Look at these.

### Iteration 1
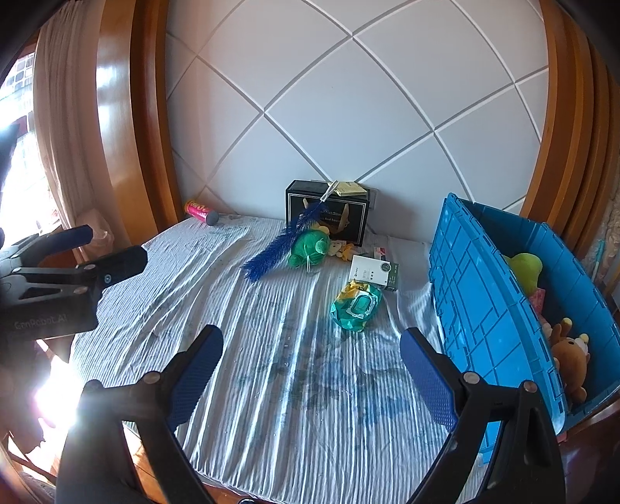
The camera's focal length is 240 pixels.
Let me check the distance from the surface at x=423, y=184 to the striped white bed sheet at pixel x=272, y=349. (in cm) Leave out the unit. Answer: 74.1

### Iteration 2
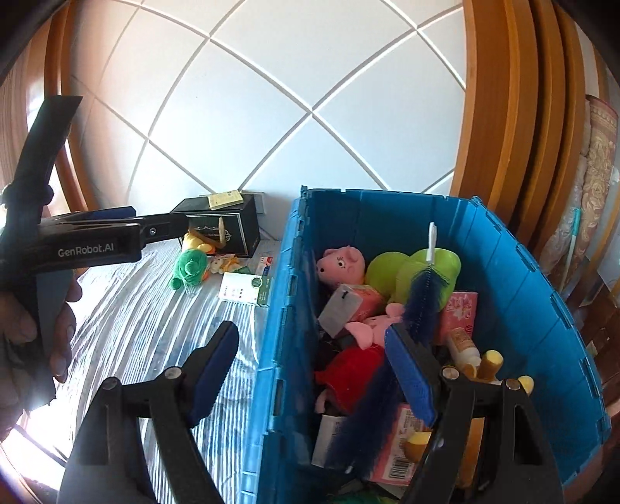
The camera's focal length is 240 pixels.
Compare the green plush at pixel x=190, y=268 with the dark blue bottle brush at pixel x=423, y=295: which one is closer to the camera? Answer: dark blue bottle brush
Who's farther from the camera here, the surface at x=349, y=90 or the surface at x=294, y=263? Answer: surface at x=349, y=90
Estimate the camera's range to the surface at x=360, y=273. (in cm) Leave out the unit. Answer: 50.2
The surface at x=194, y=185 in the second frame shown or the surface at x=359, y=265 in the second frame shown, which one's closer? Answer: surface at x=359, y=265 in the second frame shown
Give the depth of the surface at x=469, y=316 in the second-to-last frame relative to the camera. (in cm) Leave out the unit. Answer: 35.5

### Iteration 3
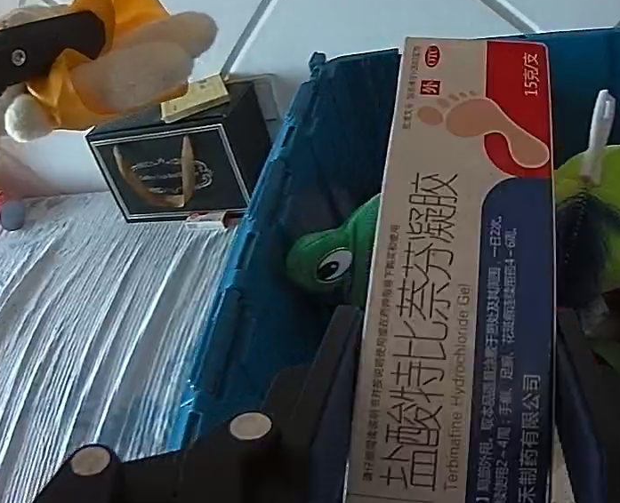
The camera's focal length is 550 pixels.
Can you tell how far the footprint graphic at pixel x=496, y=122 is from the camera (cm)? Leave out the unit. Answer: 12.3
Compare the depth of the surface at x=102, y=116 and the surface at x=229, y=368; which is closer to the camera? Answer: surface at x=102, y=116
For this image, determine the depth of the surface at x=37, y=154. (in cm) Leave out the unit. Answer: 109.2

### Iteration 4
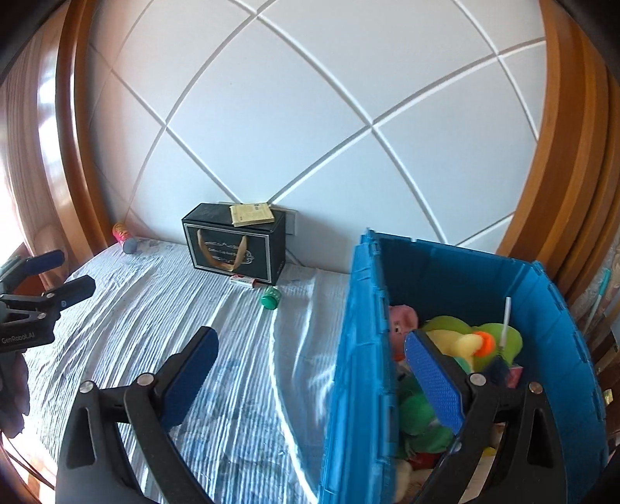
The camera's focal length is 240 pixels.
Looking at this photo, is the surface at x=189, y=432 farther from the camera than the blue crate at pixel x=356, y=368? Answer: yes
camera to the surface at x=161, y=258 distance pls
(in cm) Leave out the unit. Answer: 73.2
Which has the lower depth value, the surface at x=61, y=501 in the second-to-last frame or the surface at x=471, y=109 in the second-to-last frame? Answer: surface at x=61, y=501 in the second-to-last frame
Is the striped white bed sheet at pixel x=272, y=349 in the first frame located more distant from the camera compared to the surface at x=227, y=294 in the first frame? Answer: no
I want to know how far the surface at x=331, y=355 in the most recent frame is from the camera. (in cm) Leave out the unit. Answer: 51.5
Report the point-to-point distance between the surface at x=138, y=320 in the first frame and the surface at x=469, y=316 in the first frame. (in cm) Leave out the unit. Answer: 80.5
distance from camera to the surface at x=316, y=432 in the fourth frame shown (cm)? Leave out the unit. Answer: 37.1
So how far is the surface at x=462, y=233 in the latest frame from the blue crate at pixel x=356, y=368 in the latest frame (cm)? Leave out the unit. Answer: 58.9
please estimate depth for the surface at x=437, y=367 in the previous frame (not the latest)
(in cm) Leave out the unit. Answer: 10.5
